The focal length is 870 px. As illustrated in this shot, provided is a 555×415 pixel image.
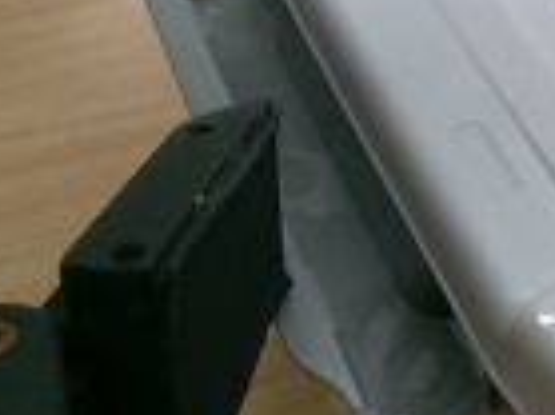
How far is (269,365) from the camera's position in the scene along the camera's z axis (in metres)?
0.227

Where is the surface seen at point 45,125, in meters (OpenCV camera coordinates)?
(-0.065, -0.024, 0.269)

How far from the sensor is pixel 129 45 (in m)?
0.286

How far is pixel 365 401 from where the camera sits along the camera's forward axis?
0.340 ft

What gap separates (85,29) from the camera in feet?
0.950

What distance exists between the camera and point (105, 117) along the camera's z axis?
270 millimetres

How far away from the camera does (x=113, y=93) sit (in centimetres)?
27.5

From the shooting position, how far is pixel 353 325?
0.375 feet

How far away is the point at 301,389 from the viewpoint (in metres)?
0.224

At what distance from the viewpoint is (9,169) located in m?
0.260
